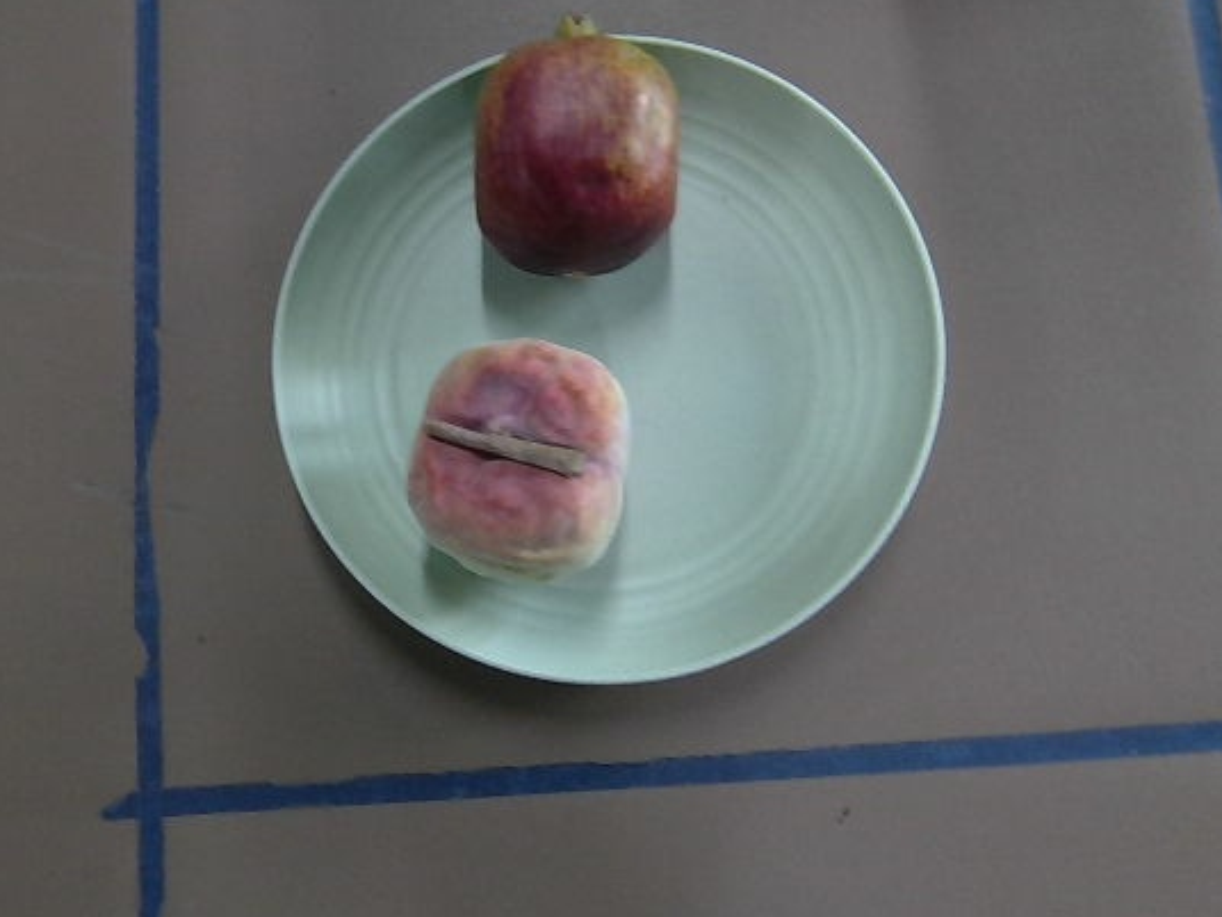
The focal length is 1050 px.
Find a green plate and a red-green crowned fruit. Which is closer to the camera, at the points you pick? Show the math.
Green plate: at (796, 379), depth ≈ 37.4 cm
Red-green crowned fruit: at (575, 149), depth ≈ 32.5 cm
Compare the depths: 32.5 < 37.4
Answer: red-green crowned fruit
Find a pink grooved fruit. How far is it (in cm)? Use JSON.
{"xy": [518, 457], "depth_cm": 31.5}
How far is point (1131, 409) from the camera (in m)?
0.367
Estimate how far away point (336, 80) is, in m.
0.420
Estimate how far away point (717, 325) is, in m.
0.382
